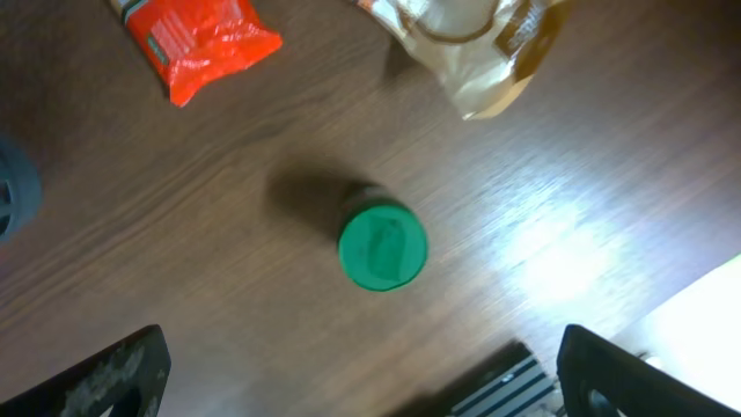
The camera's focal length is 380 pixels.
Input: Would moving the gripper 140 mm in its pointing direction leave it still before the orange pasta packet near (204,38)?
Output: Yes.
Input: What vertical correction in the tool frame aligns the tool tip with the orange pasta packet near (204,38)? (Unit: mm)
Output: Up 70 mm.
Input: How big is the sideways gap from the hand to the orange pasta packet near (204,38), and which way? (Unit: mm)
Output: Left 123 mm.
